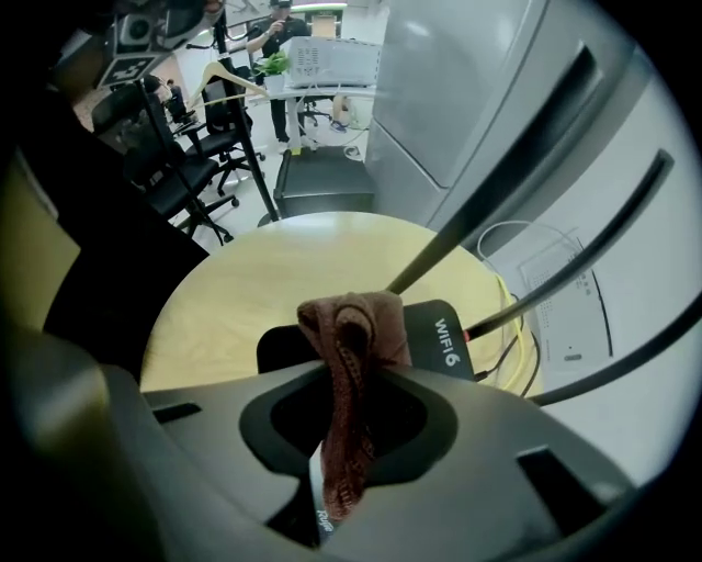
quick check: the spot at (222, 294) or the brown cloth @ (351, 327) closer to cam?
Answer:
the brown cloth @ (351, 327)
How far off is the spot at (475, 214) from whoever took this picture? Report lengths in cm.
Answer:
6.2 centimetres
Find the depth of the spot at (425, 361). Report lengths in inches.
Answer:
4.8 inches
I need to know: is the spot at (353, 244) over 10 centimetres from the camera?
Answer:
yes
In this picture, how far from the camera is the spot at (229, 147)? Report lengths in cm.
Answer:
102.7 centimetres
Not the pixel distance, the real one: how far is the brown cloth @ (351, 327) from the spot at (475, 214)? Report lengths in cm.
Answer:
8.5 centimetres
